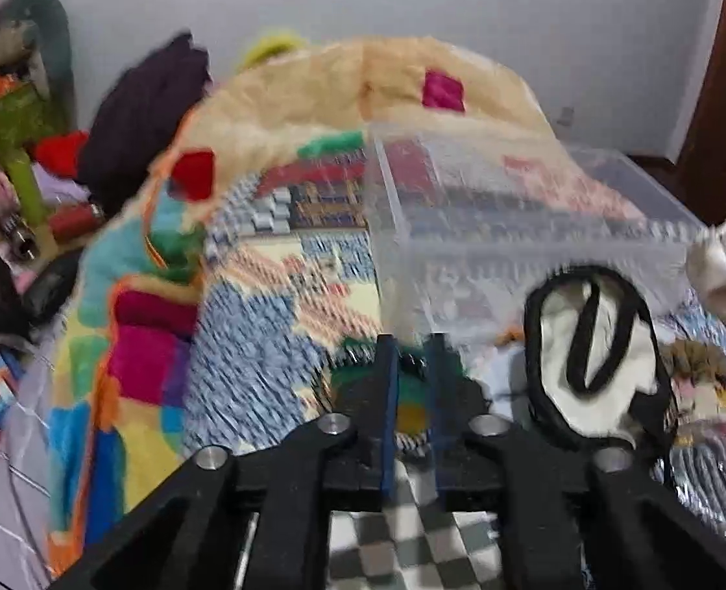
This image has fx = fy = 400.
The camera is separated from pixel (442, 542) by 14.9 centimeters.
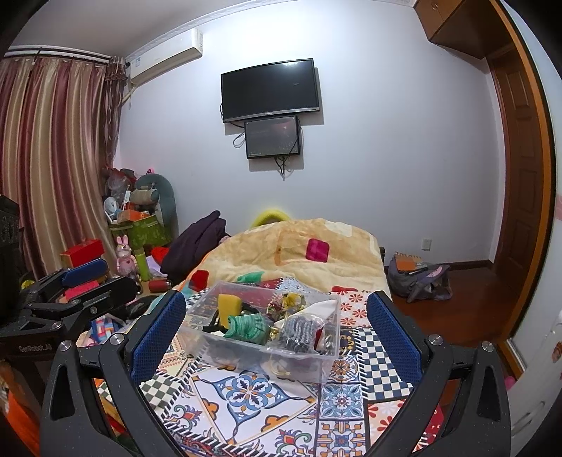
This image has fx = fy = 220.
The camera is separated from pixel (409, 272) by 120.9 centimeters.
